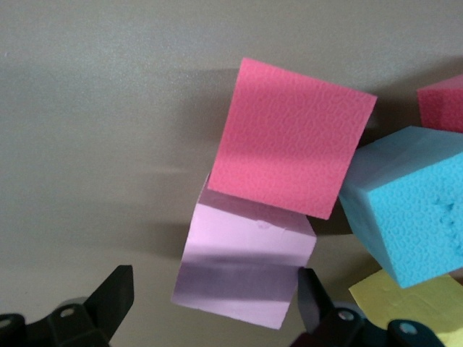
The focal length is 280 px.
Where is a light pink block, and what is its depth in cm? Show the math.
Pixel: (247, 247)
Edge pixels: (185, 244), (296, 274)
Size in pixels = sqrt((296 - 185)^2 + (274 - 244)^2) = 115 px
True size ≈ 5.9 cm
Depth = focal length * true size / size in pixels = 280 * 5.9 / 115 = 14.4 cm
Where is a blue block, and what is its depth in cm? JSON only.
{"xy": [401, 196], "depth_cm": 12.9}
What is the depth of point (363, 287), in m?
0.208
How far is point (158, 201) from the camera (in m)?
0.197
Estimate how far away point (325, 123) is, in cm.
12.0
